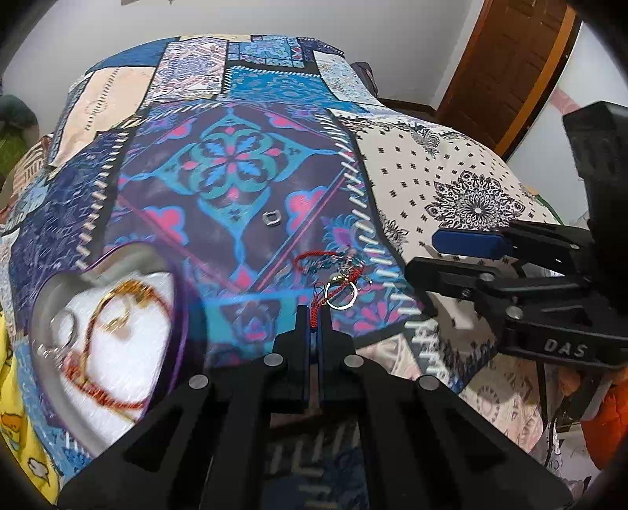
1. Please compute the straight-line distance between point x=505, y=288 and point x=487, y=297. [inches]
0.3 inches
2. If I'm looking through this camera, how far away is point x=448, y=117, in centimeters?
157.4 centimeters
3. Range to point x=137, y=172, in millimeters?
137 millimeters
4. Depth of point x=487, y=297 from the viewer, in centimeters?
7.7 centimeters
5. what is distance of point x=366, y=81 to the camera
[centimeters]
115.0 centimeters
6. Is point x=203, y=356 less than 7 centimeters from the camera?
no
